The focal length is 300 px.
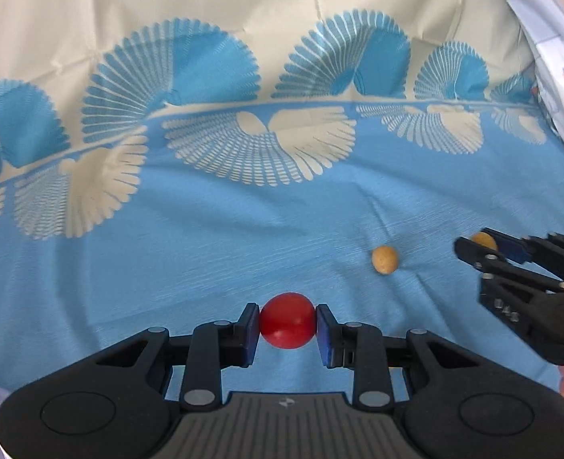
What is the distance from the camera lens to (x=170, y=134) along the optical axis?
0.36m

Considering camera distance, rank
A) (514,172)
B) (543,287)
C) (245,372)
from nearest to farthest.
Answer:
(543,287), (245,372), (514,172)

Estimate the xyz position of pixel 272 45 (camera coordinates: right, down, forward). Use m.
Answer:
(-0.014, -0.249, 0.350)

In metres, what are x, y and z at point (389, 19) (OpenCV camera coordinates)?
(0.164, -0.331, 0.360)

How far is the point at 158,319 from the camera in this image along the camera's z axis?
0.24 metres

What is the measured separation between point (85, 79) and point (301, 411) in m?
0.45

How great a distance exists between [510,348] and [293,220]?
269 millimetres

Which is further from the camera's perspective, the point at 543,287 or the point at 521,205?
the point at 521,205

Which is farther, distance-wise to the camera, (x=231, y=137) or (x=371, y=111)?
(x=371, y=111)

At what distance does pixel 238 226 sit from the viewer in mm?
303

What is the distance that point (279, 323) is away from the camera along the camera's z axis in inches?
5.49

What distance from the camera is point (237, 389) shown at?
0.20 meters

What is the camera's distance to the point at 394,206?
1.070 ft

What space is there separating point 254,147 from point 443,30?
45.1cm

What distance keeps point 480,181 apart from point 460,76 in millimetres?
328

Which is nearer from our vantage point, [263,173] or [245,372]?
[245,372]

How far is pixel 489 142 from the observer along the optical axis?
435 millimetres

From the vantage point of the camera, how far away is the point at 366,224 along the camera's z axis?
12.25 inches

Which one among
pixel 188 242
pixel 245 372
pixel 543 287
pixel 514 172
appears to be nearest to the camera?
pixel 543 287

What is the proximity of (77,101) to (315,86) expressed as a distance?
34.7 cm

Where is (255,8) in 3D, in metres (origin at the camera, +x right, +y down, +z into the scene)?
(-0.039, -0.315, 0.338)

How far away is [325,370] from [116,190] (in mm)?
306

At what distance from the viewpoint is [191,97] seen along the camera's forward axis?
0.36 metres
